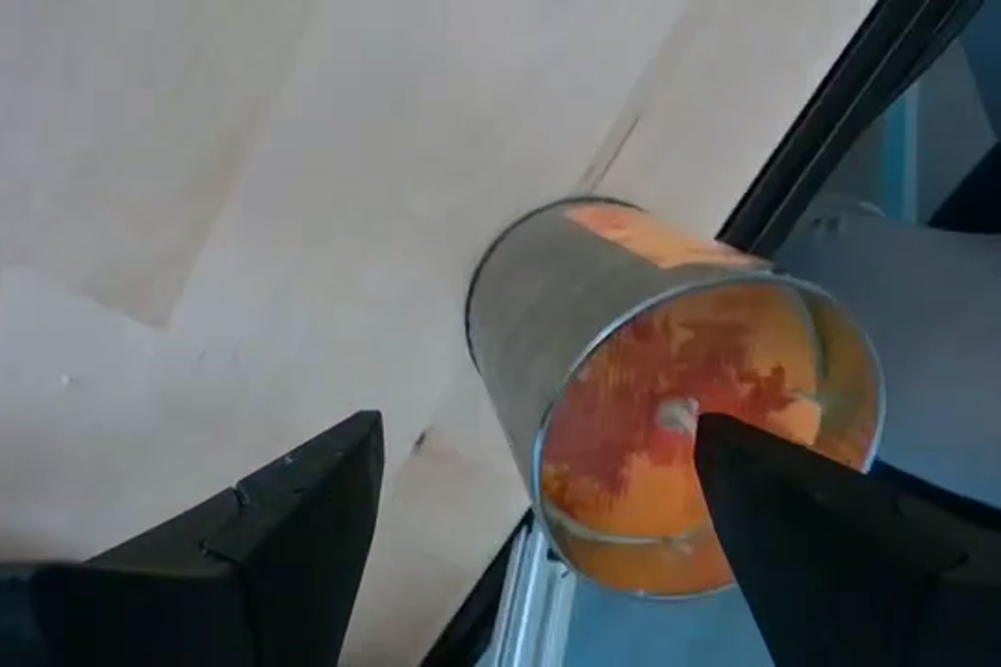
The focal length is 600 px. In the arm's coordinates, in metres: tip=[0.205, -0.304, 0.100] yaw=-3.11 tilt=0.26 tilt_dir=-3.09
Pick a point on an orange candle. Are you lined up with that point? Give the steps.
Orange candle: pixel (666, 427)
Going straight down, the gripper lands at: (531, 432)
Error right in the image ≈ 0.035 m
Error up in the image ≈ -0.009 m
Image right, in the arm's axes = (cos(yaw), sin(yaw)) = (cos(-3.11), sin(-3.11)) = (-1.000, -0.032)
Image up, in the arm's axes = (-sin(yaw), cos(yaw)) = (0.032, -1.000)
Move = error right * image right + error up * image up = 0.035 * (-1.000, -0.032) + (-0.009) * (0.032, -1.000) = (-0.035, 0.008) m
Goal = tip + move = (0.205, -0.304) + (-0.035, 0.008) = (0.170, -0.296) m
Length of the move = sqrt((-0.035)^2 + 0.008^2) = 0.036 m
Lined up (within 0.02 m)? 0.036 >= 0.02, so no
